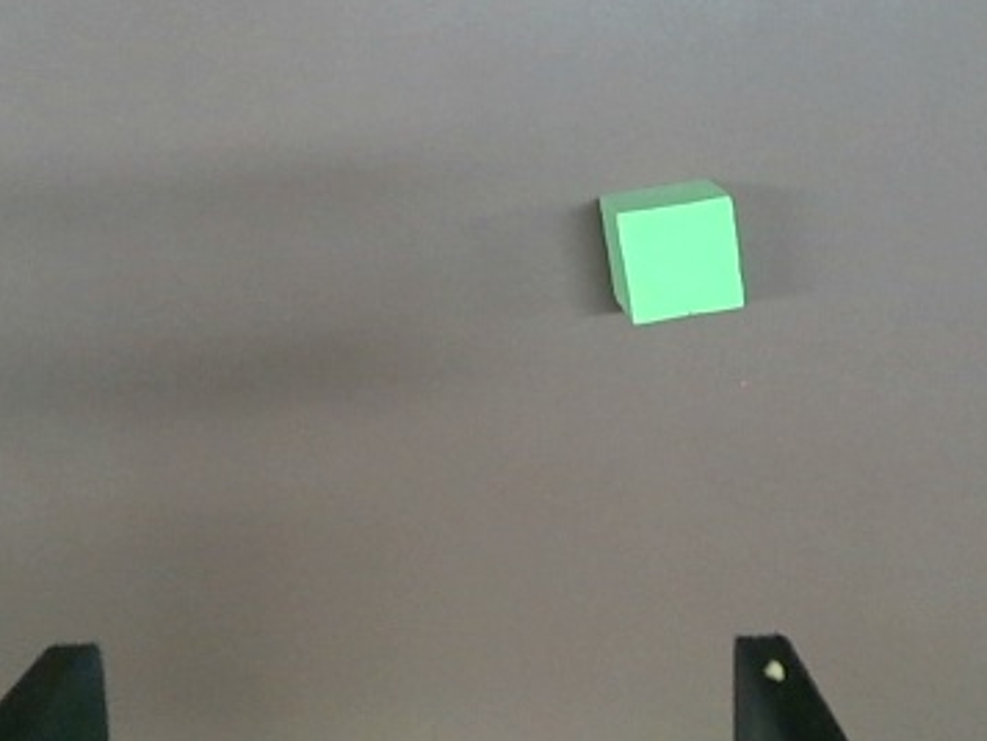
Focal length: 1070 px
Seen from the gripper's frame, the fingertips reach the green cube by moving 0.106 metres to the right, 0.021 metres up and 0.386 metres forward.
